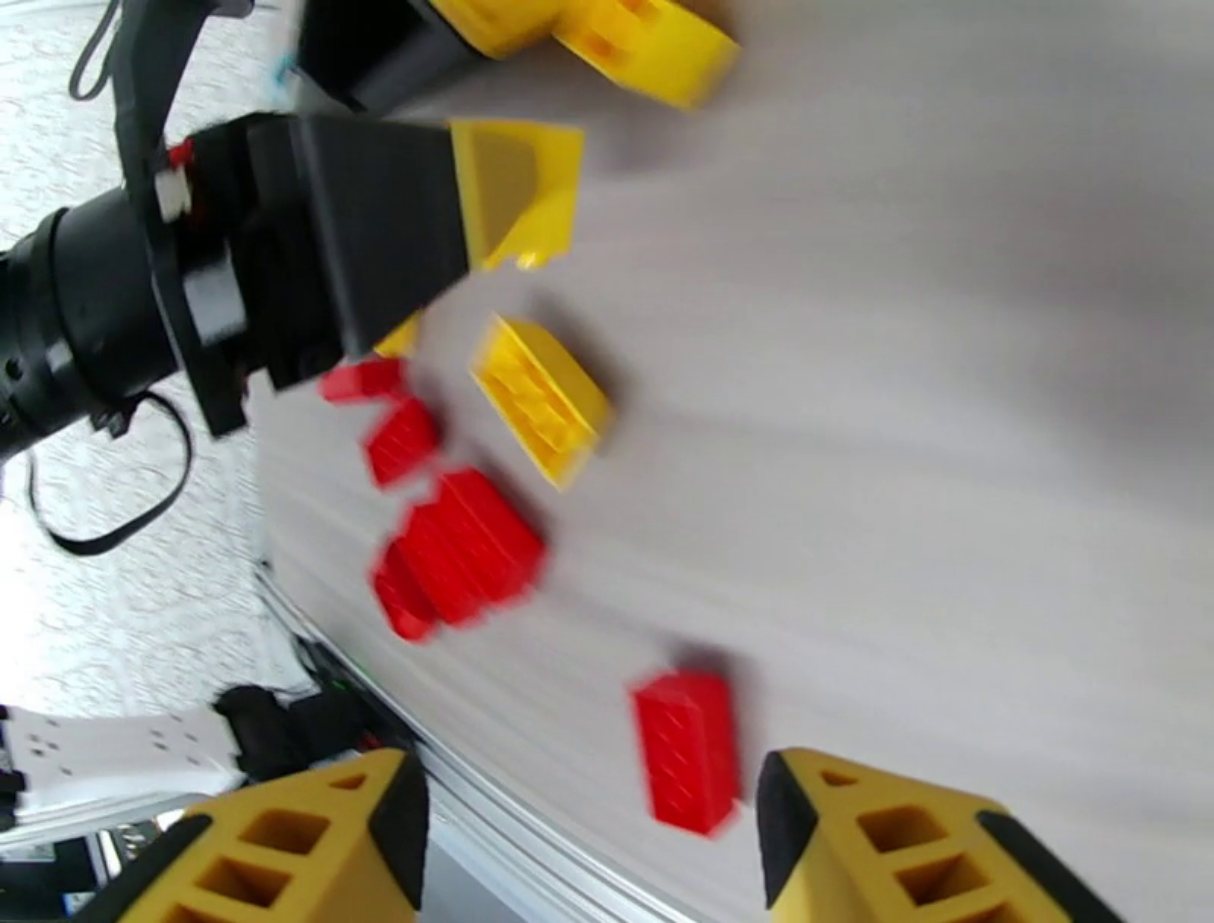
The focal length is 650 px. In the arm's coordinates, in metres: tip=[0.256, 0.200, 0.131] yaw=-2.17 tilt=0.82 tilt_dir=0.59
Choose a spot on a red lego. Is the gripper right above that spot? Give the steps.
Red lego: at (680, 709)
Going straight down, the gripper lands at: (900, 570)
Gap right in the picture ≈ -0.065 m
Gap up in the picture ≈ -0.061 m
Picture right, in the arm's axes = (cos(yaw), sin(yaw)) = (cos(-2.17), sin(-2.17)) = (-0.564, -0.826)
Picture up, in the arm's axes = (-sin(yaw), cos(yaw)) = (0.826, -0.564)
Move = gap right × picture right + gap up × picture up = -0.065 × (-0.564, -0.826) + (-0.061) × (0.826, -0.564) = (-0.014, 0.088) m
Goal = tip + move = (0.256, 0.200) + (-0.014, 0.088) = (0.242, 0.288) m
Distance to move = √((-0.014)² + 0.088²) = 0.089 m
Lined up (within 0.02 m)? 0.089 ≥ 0.02, so no
